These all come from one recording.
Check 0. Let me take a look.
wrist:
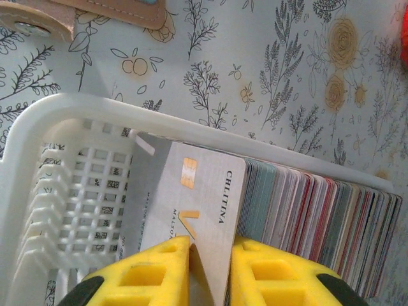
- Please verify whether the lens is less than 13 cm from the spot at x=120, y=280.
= Yes.
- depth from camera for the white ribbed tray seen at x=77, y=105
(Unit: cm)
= 8.5
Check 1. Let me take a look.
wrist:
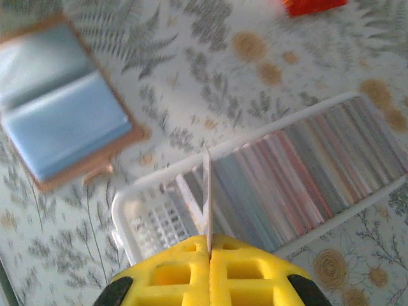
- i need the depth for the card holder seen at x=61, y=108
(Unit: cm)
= 23.1
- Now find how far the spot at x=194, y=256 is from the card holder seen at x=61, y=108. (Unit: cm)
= 21.9
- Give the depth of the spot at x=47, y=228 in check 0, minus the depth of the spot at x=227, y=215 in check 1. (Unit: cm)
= -6.6
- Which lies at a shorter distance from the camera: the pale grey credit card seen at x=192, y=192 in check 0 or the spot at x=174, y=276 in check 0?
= spot at x=174, y=276 in check 0
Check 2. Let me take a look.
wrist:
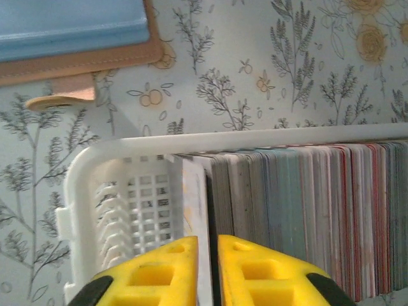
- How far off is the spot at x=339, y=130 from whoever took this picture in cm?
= 13.7
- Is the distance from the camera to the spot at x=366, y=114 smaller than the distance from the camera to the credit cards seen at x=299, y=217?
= No.
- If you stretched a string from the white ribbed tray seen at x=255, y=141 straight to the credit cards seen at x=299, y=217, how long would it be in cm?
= 4.2
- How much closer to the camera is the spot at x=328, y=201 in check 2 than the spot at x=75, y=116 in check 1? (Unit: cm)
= 11.1
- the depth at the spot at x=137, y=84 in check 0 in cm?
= 13.4
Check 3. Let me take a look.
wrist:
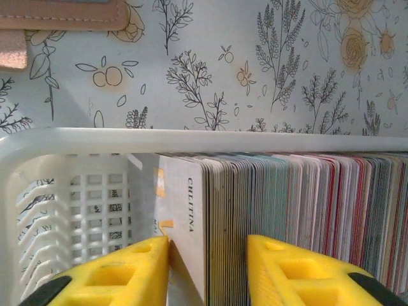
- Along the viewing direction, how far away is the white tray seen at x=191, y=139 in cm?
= 9.4
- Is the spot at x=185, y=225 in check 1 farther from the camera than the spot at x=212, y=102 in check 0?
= Yes.
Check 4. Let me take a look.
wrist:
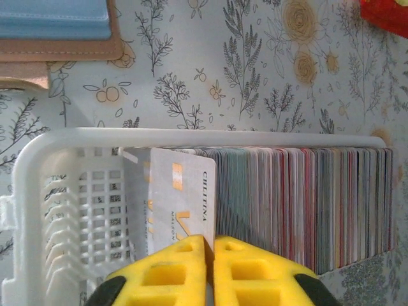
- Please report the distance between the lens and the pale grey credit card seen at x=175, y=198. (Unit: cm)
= 10.5
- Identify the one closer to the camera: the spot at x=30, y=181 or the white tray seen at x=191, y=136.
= spot at x=30, y=181
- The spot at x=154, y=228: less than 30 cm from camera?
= Yes.
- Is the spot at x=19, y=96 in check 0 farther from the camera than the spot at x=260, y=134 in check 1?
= No.
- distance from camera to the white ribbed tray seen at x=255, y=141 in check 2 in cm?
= 12.4
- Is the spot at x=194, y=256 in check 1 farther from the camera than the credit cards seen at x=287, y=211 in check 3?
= No.
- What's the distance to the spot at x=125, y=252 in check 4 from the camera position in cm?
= 15.9
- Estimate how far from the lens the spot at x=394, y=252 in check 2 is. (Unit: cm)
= 13.5
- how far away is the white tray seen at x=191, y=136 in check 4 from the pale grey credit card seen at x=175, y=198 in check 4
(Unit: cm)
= 3.9
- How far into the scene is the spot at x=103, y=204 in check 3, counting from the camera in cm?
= 12.2
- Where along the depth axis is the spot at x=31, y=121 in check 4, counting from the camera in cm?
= 13.4
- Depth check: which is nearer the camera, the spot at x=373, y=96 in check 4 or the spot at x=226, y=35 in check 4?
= spot at x=226, y=35 in check 4
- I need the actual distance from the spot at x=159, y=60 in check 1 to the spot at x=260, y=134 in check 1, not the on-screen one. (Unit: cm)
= 13.9
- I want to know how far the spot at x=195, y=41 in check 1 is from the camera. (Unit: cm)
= 28.3
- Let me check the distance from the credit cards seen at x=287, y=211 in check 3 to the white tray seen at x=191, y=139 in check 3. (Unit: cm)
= 4.8
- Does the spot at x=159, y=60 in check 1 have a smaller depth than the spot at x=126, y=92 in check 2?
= No.
